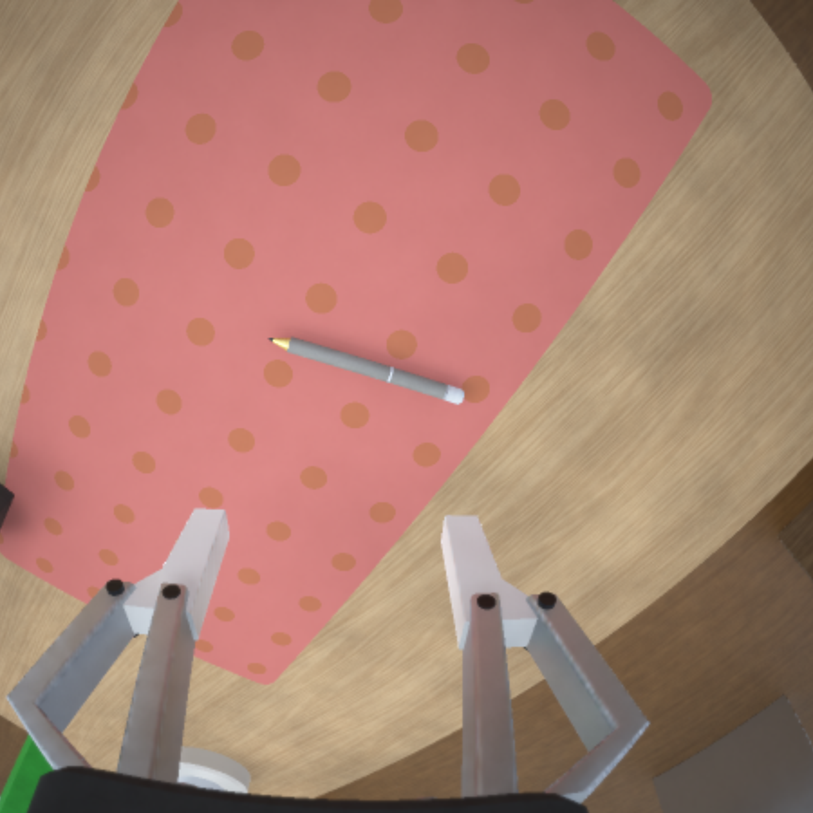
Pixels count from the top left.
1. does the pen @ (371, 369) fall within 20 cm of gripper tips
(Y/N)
Y
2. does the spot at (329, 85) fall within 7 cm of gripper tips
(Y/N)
N
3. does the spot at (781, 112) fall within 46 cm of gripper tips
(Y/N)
Y
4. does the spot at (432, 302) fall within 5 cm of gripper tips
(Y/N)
N
